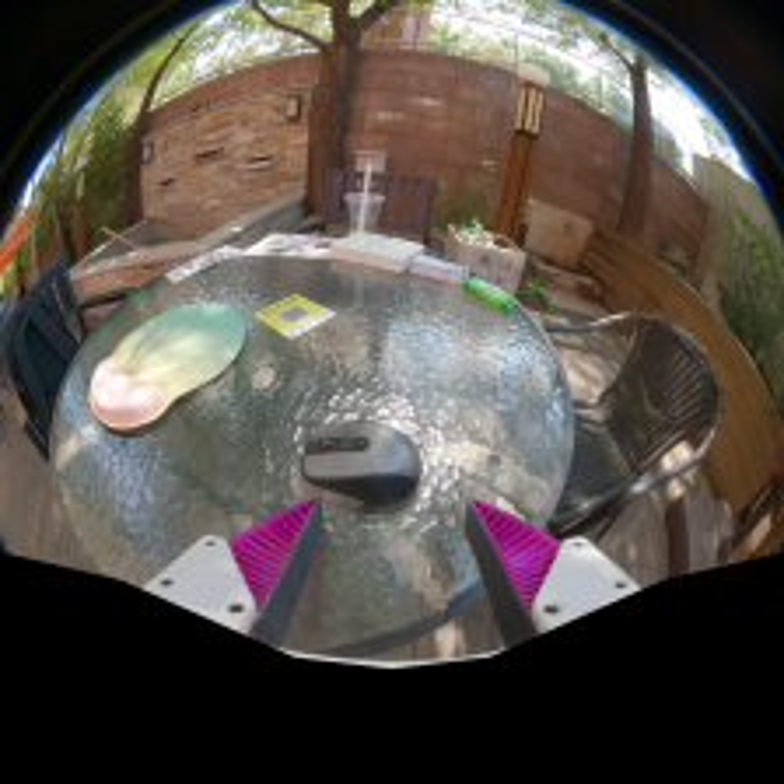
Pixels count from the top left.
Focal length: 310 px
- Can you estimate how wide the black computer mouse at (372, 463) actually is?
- 58mm
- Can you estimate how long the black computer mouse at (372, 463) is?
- 88mm
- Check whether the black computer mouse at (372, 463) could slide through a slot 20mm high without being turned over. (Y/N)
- N
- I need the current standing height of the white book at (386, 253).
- 33mm
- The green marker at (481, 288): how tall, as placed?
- 22mm
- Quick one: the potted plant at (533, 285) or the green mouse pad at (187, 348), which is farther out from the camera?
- the potted plant
